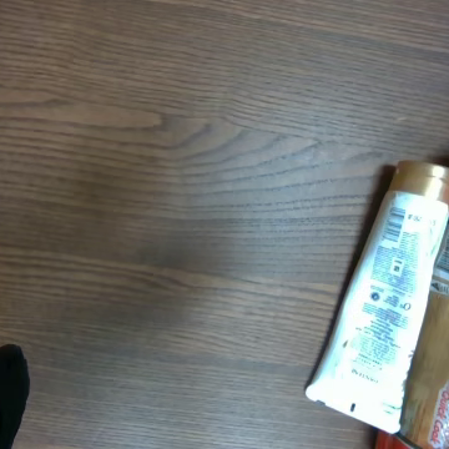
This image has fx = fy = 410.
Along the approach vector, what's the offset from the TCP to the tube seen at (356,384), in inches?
About 6.6 inches
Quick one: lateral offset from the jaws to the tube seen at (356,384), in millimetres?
98 millimetres to the right
